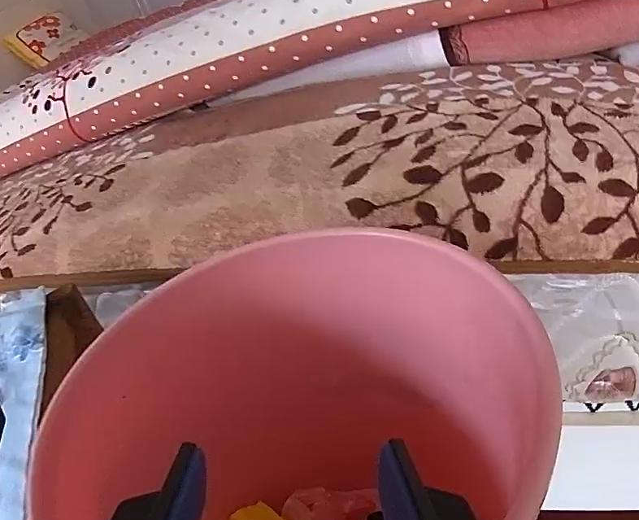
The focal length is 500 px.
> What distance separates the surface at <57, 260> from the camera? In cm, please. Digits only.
44.4
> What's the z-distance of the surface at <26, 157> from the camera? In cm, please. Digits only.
70.1
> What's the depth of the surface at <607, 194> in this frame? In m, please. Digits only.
0.288
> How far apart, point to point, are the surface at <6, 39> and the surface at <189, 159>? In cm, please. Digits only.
177.5
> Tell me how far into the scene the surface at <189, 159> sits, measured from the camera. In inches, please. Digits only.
19.1
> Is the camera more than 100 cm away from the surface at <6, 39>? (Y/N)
Y
